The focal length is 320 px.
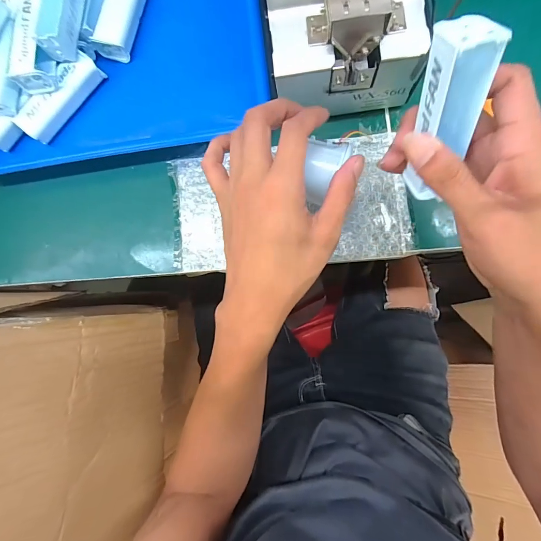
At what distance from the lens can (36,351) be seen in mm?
269

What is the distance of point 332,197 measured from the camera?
0.221m

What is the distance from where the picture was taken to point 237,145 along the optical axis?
0.739 feet

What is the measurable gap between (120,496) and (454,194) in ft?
1.209

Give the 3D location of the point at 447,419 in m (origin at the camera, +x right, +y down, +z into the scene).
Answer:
(0.250, 0.207, 0.467)

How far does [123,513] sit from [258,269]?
0.267 m

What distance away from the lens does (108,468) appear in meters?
0.305

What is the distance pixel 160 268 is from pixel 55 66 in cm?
23.2

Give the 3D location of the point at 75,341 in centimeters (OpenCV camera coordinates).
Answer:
(-17.2, 6.0, 29.2)

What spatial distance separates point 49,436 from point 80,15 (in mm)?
389

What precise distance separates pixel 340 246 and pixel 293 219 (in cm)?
10.3

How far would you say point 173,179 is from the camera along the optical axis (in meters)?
0.326

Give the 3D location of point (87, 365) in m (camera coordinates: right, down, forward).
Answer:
(-0.163, 0.082, 0.296)

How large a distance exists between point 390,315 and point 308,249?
13.19 inches

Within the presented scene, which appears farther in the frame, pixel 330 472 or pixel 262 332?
pixel 330 472

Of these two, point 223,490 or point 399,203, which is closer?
point 399,203

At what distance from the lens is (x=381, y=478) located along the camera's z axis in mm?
363

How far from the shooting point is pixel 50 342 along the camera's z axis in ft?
0.910

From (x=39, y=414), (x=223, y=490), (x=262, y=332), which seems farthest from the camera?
(x=223, y=490)

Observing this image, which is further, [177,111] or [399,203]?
[177,111]

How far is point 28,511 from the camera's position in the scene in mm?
260

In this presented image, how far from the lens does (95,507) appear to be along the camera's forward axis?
0.293 m

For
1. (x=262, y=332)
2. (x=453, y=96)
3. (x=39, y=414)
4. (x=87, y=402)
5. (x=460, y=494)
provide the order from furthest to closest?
(x=460, y=494) → (x=87, y=402) → (x=39, y=414) → (x=262, y=332) → (x=453, y=96)
